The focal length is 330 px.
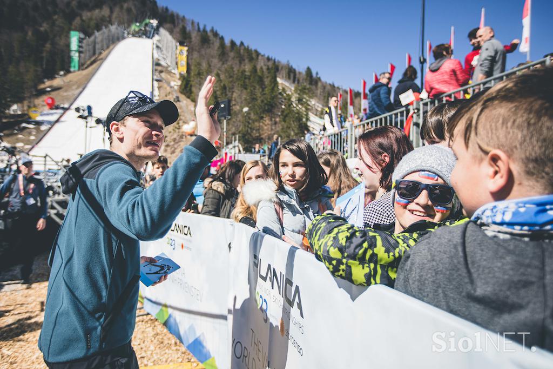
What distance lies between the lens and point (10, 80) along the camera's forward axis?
39688 mm

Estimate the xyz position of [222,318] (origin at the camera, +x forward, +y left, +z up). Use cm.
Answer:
(267, 44, -108)

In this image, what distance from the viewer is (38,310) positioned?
443 cm

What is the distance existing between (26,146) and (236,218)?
26.4 m

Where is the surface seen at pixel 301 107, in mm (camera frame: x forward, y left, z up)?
(48125, -3673, 11257)

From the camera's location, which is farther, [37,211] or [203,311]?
[37,211]

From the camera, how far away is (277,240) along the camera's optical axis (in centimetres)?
186

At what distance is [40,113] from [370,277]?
39199mm

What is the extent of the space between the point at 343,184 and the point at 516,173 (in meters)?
2.89

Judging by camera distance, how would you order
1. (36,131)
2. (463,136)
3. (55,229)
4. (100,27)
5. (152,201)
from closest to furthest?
(463,136), (152,201), (55,229), (36,131), (100,27)

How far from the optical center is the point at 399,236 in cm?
114

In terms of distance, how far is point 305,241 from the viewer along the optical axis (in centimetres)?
232

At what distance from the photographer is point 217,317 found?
8.93 feet

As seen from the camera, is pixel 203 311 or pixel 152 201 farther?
pixel 203 311

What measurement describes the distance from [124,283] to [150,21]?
85406 mm

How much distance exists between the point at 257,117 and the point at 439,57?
45600 mm

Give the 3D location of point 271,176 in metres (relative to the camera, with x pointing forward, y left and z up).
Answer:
(2.54, 0.04, 0.06)

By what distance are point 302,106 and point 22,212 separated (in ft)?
146

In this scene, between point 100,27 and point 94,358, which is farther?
point 100,27

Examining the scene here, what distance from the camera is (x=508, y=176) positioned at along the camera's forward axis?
76cm

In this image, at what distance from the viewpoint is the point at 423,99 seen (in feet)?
17.7

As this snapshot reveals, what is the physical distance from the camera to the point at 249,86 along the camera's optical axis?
53594mm

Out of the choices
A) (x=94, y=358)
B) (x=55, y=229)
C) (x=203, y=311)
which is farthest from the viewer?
(x=55, y=229)
